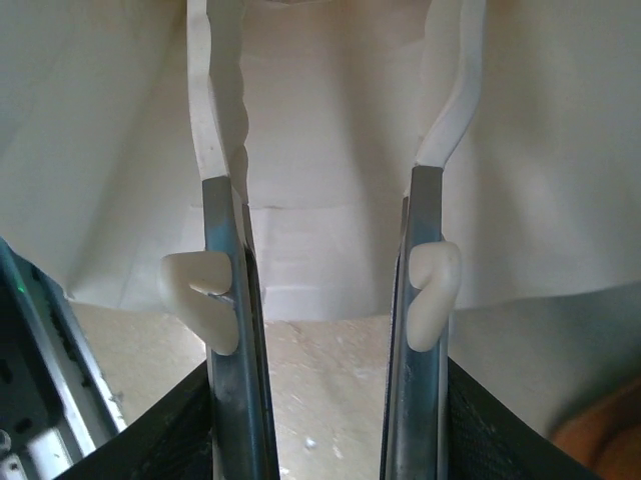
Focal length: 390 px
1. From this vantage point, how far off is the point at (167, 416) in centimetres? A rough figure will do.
7
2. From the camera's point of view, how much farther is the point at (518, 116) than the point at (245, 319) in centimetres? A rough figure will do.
15
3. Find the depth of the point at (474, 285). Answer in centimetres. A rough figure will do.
22
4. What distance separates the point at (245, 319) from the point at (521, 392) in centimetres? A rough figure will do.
19
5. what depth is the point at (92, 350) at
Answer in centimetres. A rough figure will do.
24
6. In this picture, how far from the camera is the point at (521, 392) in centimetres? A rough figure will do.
21
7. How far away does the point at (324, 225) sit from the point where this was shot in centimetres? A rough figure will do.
24
